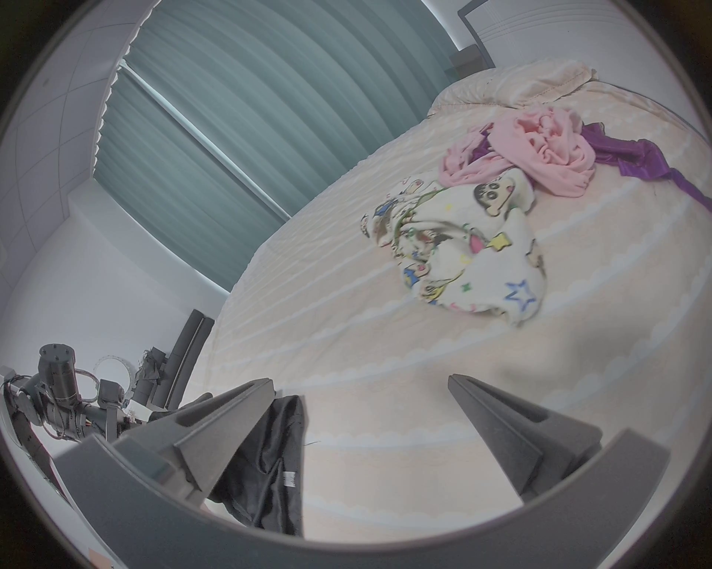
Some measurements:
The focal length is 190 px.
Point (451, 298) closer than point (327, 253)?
yep
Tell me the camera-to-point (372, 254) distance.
343 millimetres
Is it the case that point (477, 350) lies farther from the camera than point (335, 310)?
nope
